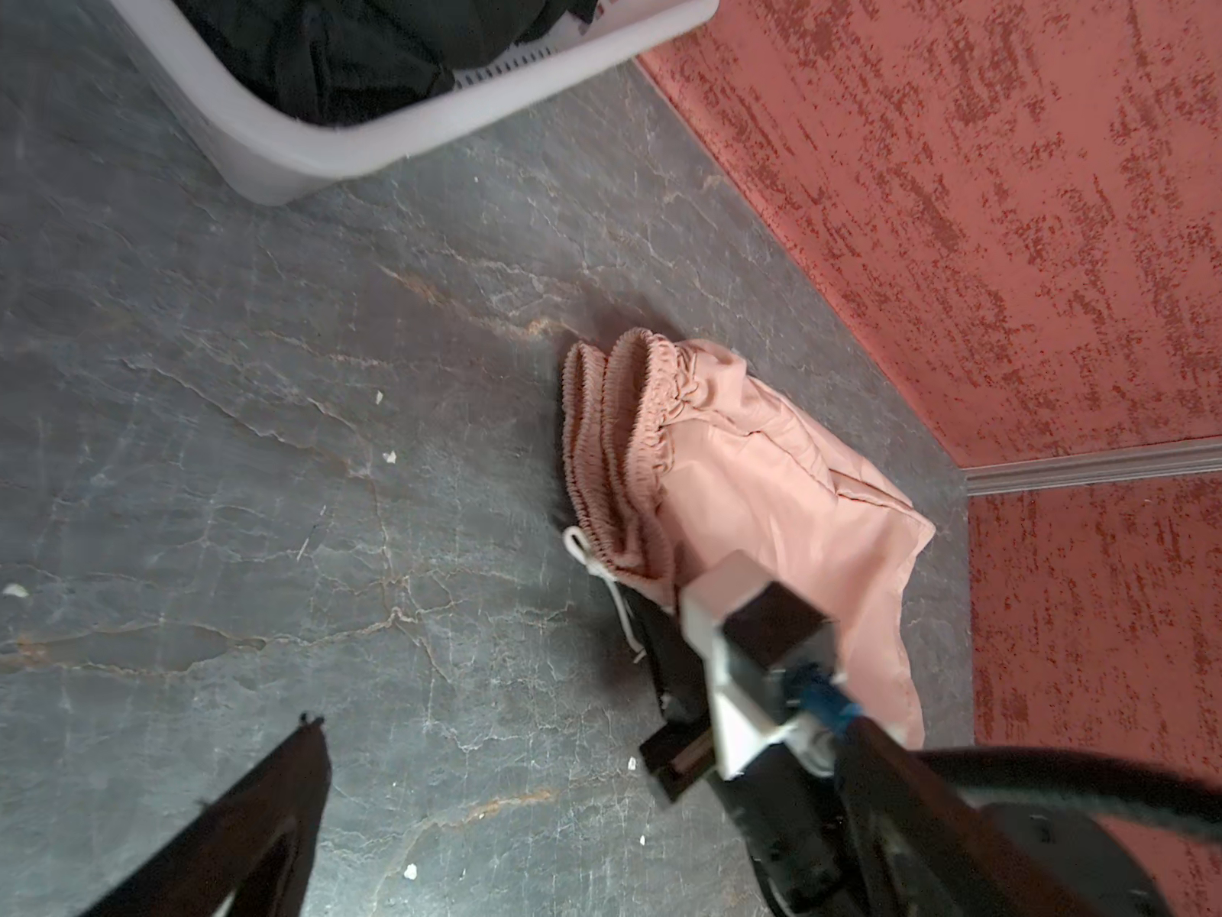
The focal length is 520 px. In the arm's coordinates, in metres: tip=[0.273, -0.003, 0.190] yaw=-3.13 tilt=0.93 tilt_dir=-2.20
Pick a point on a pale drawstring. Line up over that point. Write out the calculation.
Pale drawstring: at (594, 568)
Going straight down, the gripper lands at: (325, 656)
Gap right in the image ≈ 0.139 m
Gap up in the image ≈ 0.037 m
Image right, in the arm's axes = (cos(yaw), sin(yaw)) = (cos(-3.13), sin(-3.13)) = (-1.000, -0.012)
Image up, in the arm's axes = (-sin(yaw), cos(yaw)) = (0.012, -1.000)
Move = gap right × image right + gap up × image up = 0.139 × (-1.000, -0.012) + 0.037 × (0.012, -1.000) = (-0.139, -0.039) m
Target = tip + move = (0.273, -0.003) + (-0.139, -0.039) = (0.134, -0.042) m
Distance to move = √((-0.139)² + (-0.039)²) = 0.144 m
Lined up before the move (within 0.02 m)? 0.144 ≥ 0.02, so no
